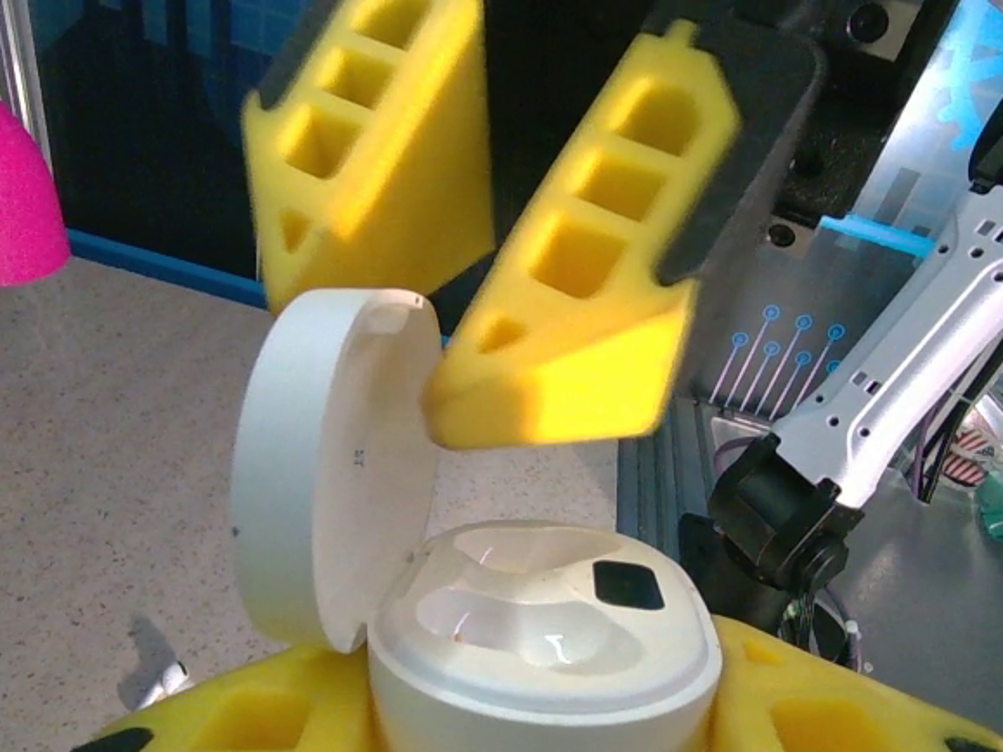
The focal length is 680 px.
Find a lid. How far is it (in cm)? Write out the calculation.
Pixel: (335, 454)
Edges: (309, 642), (359, 289)
Size in the image = √((359 - 309)² + (642 - 289)²) = 357 px
Physical size ≈ 3.5 cm
Distance from the camera = focal length · physical size / size in the image = 680 · 3.5 / 357 = 6.7 cm
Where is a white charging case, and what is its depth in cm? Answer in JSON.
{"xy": [546, 659], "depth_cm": 6.5}
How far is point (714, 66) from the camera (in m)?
0.091
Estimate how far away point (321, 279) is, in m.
0.099
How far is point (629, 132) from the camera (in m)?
0.096
